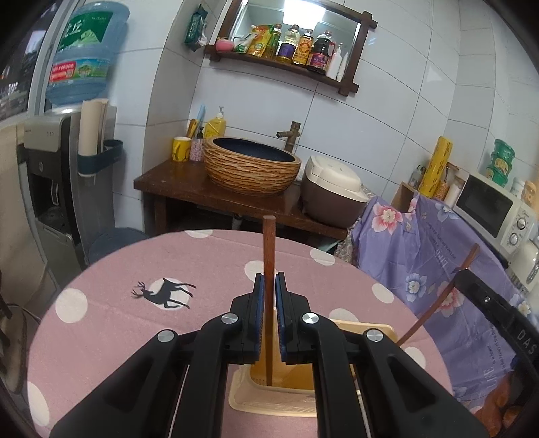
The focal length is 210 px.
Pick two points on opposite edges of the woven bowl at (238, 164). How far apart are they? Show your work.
Real size ~ 33.7 cm
Edges: (203, 156), (294, 179)
Apparent size = sqrt((294 - 203)**2 + (179 - 156)**2) = 94 px
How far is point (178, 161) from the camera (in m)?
0.854
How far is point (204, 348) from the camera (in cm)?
6.1
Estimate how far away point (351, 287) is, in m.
0.447
